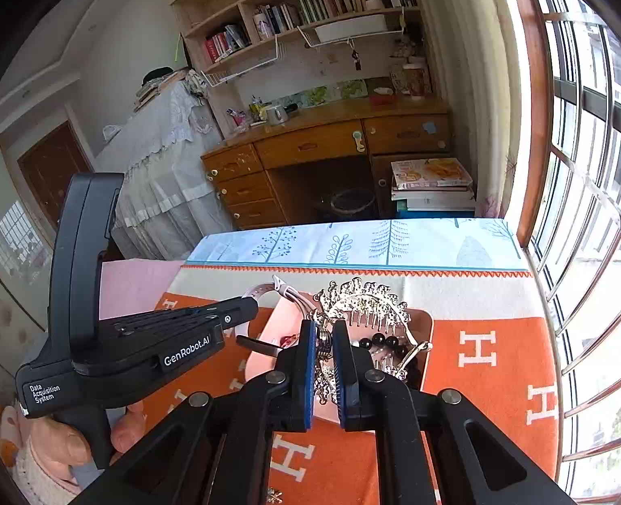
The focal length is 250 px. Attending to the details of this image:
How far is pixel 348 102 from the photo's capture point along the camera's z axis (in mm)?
1138

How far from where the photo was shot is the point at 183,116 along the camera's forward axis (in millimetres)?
1109

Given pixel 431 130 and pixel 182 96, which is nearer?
pixel 431 130

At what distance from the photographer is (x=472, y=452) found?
0.037 m

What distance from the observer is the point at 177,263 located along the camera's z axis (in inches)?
31.48

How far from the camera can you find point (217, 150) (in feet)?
3.650

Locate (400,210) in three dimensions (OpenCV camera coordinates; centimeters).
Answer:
(28.2, -13.5, 73.9)

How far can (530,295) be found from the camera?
22.3cm

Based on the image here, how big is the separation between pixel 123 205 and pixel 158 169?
0.605 metres

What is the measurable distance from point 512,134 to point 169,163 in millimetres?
1487

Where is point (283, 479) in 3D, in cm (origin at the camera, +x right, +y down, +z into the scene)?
(-3.1, 22.8, 17.2)

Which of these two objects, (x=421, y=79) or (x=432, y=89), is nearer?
(x=421, y=79)

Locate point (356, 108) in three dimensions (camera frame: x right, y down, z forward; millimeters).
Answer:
(198, -652, 968)

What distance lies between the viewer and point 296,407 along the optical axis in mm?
67

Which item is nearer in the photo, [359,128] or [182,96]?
[359,128]

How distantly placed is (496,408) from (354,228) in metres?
0.354

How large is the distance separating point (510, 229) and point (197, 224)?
4.791ft

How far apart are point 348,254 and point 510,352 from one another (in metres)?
0.275

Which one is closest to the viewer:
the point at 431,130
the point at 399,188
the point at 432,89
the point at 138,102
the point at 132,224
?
the point at 399,188

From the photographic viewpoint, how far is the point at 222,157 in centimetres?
113.5

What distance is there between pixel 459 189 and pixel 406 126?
13.40 inches

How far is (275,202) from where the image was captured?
4.131 feet

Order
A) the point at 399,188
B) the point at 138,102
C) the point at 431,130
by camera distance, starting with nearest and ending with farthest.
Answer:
1. the point at 399,188
2. the point at 431,130
3. the point at 138,102
